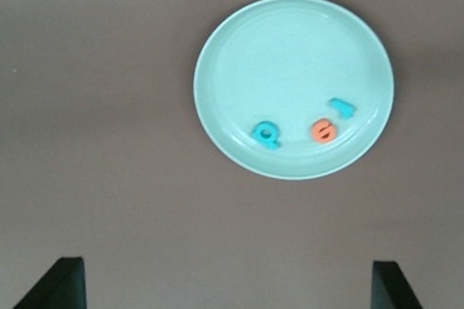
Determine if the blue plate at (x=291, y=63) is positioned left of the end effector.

no

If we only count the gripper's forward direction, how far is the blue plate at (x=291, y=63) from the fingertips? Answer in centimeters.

33.9

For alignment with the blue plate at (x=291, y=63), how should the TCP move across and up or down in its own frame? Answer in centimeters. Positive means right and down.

[4.1, -5.2]

